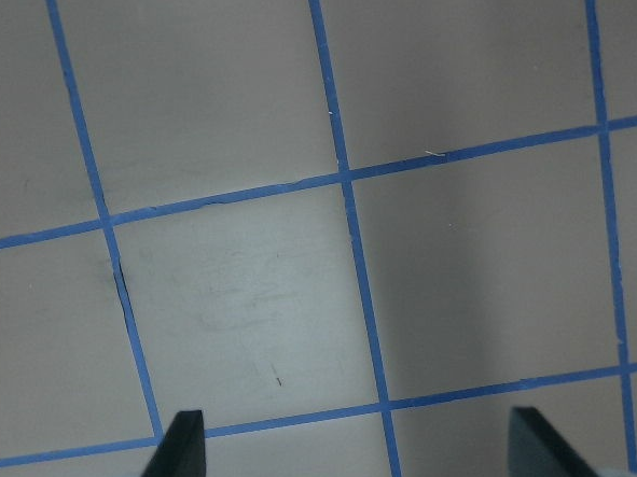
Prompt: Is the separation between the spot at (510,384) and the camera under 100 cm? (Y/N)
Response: Y.

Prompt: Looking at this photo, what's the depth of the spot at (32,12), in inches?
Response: 18.2 in.

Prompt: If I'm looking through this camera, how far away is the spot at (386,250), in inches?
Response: 19.1 in.

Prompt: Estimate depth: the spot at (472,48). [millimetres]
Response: 453 mm.

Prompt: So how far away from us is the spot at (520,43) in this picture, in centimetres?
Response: 45.1 cm.

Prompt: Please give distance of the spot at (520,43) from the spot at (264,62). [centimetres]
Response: 23.3 cm.

